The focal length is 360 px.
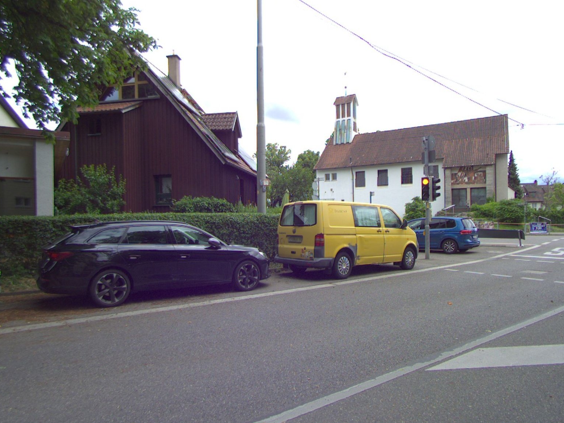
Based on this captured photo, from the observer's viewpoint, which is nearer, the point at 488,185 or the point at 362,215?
the point at 362,215

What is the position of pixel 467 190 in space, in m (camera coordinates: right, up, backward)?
(22.72, 2.44, -45.21)

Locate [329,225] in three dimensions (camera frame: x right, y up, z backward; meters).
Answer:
(1.18, -0.34, -9.05)

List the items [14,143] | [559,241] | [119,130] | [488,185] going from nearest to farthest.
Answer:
[14,143] < [119,130] < [559,241] < [488,185]

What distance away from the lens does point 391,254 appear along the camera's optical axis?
35.0ft

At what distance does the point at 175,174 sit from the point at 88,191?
3688mm

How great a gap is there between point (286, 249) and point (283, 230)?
504 millimetres

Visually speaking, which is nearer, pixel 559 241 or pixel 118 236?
pixel 118 236

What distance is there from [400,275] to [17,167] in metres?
12.5

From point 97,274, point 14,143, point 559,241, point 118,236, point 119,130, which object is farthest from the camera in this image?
point 559,241

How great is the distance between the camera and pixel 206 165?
629 inches

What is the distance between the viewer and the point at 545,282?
334 inches

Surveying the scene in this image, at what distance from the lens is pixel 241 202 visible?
645 inches

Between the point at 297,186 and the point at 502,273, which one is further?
the point at 297,186

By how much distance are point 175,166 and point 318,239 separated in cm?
974

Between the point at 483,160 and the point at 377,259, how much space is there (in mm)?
40012

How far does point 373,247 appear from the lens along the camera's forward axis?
10.0 m

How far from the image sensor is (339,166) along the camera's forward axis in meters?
55.1

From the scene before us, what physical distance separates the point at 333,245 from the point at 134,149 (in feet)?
36.5

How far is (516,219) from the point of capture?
3571 centimetres

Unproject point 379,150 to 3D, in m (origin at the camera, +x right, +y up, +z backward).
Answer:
(14.10, 8.43, -53.02)

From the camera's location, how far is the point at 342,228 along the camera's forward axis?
931 cm

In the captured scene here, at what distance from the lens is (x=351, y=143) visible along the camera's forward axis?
189 ft
